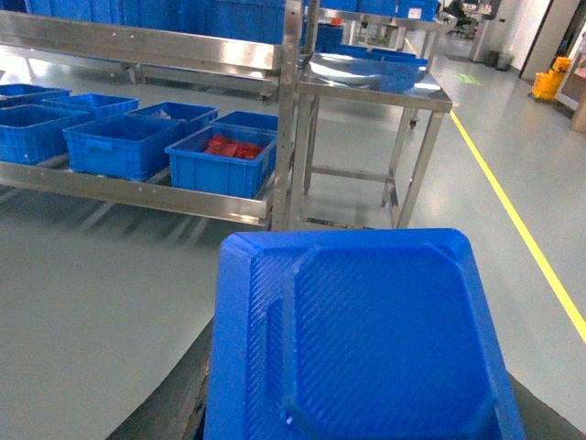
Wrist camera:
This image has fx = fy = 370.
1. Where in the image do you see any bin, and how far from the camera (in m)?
(x=224, y=160), 1.34 m
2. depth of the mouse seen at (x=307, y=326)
I can't find the mouse in this picture.
